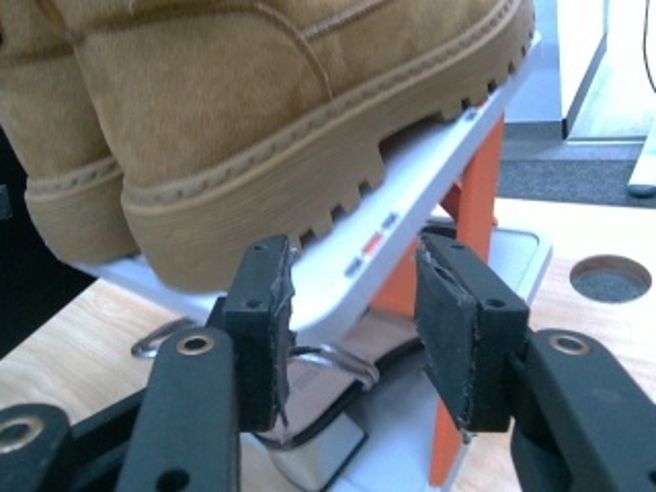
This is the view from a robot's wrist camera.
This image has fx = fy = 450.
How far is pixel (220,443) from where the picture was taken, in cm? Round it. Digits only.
5
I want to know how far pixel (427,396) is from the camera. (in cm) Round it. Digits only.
29
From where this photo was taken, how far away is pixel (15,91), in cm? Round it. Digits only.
19
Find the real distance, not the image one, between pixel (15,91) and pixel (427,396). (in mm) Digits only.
278
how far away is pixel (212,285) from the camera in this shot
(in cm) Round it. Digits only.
17
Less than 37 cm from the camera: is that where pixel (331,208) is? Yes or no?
yes
